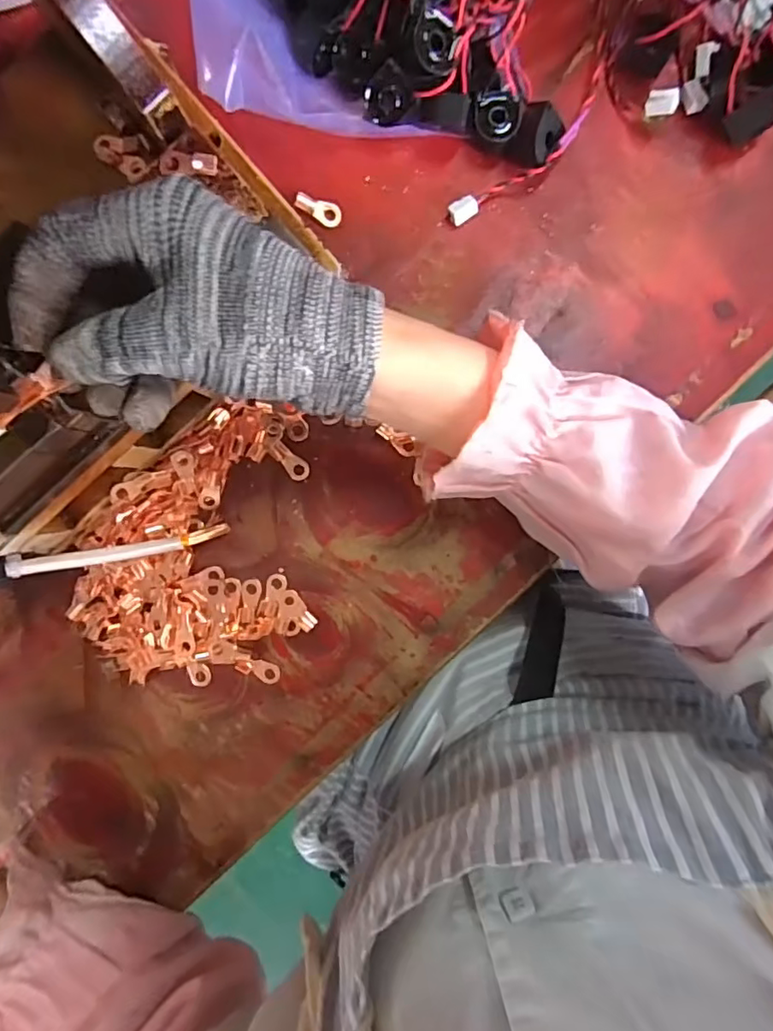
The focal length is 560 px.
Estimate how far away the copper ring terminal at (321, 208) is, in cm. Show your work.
Edge pixels: (293, 203), (341, 219)
Physical size ≈ 2.9 cm
Apparent size = sqrt((341 - 293)^2 + (219 - 203)^2) = 51 px
Distance from the camera = focal length * physical size / apparent size = 560 * 2.9 / 51 = 31.8 cm
